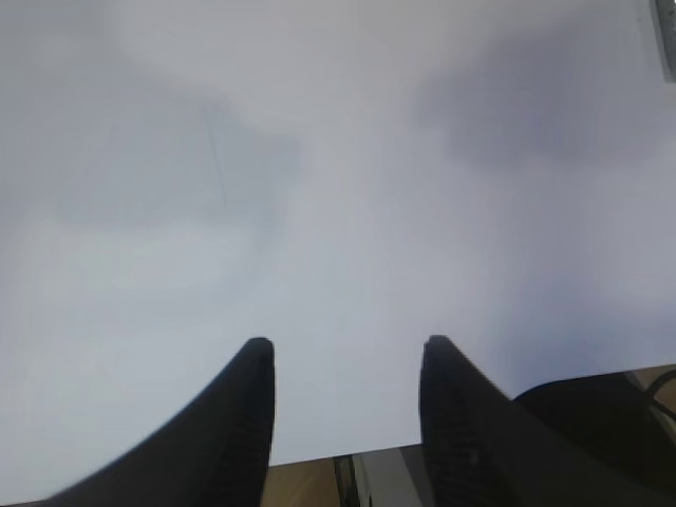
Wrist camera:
(1) Can you tell how far the spot at column 34, row 266 is from the camera?
Solution: approximately 26.2 centimetres
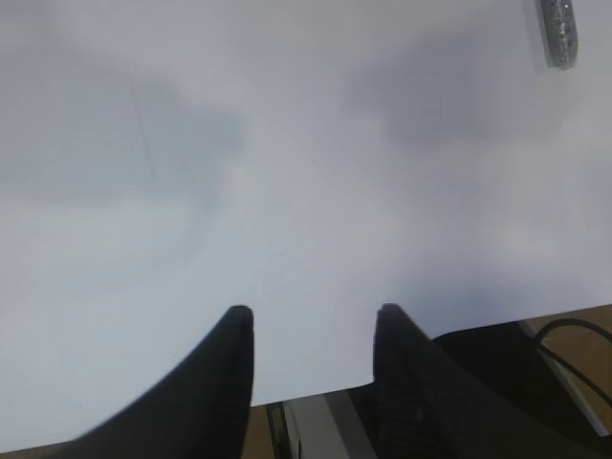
(2) Can you tell how far the spot at column 398, row 249 is from the camera?
Solution: approximately 28.1 centimetres
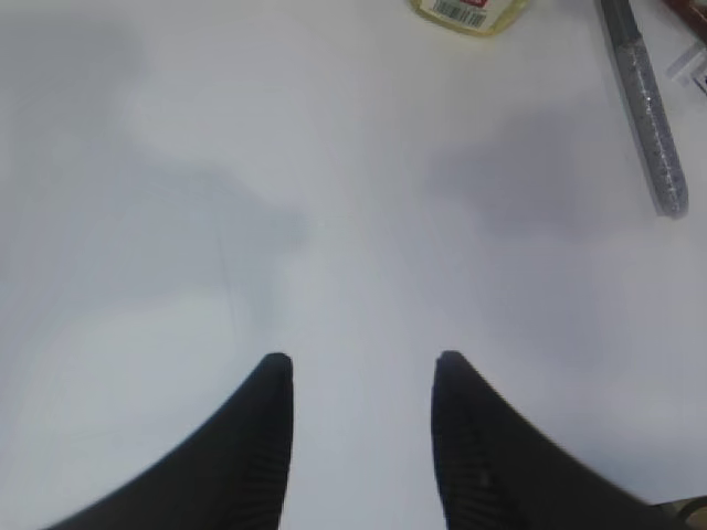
(3) Can you tell how far the spot at column 366, row 140 is from the camera?
Solution: approximately 28.6 centimetres
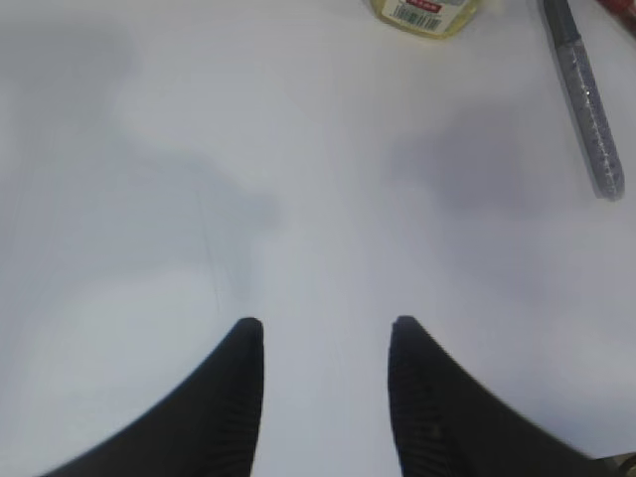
(4) Can you tell how far the spot at column 125, row 80 is from the camera?
Solution: approximately 28.1 centimetres
